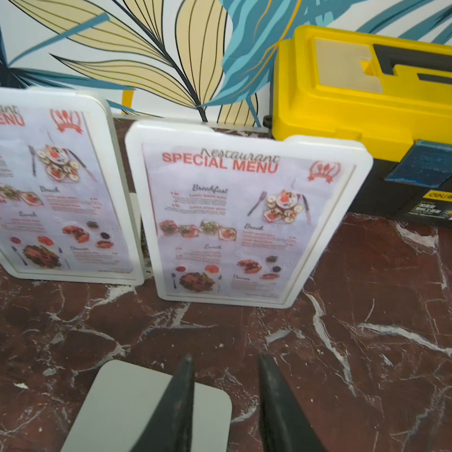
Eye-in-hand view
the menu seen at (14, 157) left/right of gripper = left
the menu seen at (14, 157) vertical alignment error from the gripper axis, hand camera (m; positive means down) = -0.038
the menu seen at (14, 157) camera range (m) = 0.212
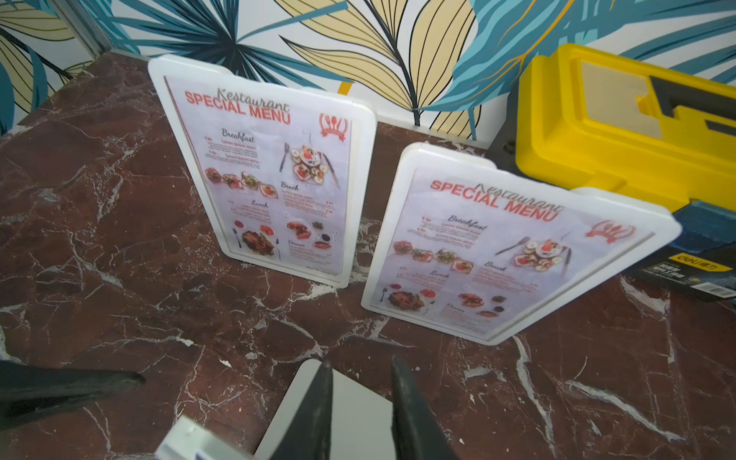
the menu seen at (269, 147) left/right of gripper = left
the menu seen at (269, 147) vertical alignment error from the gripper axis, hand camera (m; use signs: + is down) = -0.047
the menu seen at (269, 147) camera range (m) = 0.211
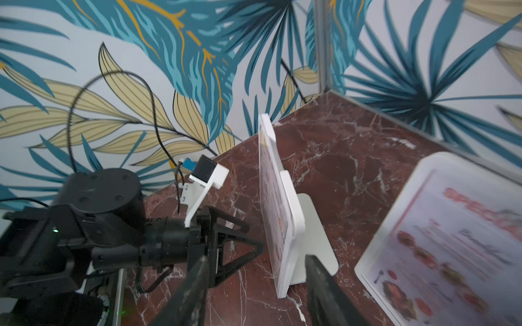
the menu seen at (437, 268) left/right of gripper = right
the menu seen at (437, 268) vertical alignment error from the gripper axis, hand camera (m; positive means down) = 0.070
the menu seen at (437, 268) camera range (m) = 0.168
